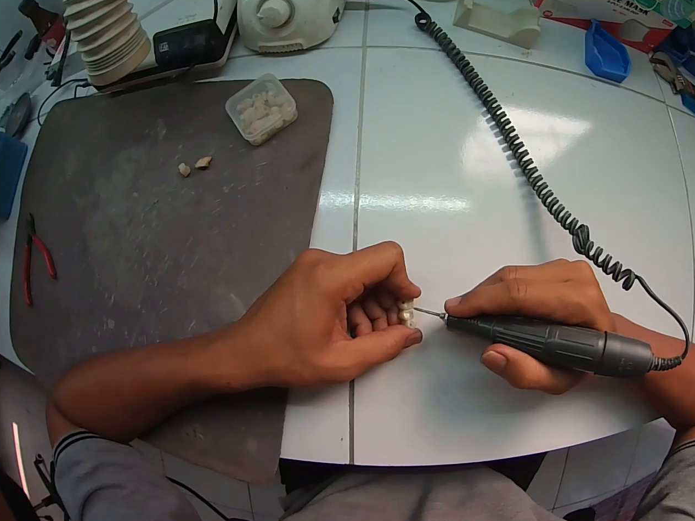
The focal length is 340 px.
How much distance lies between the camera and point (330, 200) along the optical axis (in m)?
0.280

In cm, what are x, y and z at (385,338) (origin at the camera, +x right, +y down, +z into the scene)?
(2.5, 5.3, 22.3)

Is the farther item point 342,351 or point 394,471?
point 394,471

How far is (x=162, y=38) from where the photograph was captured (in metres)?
0.247

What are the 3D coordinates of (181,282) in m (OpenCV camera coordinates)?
(-0.154, 0.021, 0.285)

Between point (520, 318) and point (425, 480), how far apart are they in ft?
0.882

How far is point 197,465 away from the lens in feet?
0.888

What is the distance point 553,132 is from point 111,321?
49.2 cm

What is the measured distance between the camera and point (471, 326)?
210 millimetres

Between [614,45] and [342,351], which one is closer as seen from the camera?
[342,351]

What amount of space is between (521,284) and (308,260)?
134mm

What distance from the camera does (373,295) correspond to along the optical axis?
0.250m

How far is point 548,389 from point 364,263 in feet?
0.482

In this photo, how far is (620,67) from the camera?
26.1cm

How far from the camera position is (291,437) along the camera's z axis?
0.878 feet

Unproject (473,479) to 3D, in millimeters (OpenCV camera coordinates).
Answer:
(139, 257, 312)

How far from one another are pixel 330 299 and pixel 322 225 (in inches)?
3.68

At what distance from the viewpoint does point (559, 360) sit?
0.558 feet

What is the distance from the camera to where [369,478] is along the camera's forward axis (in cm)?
36.4

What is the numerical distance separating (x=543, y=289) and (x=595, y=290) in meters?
0.036
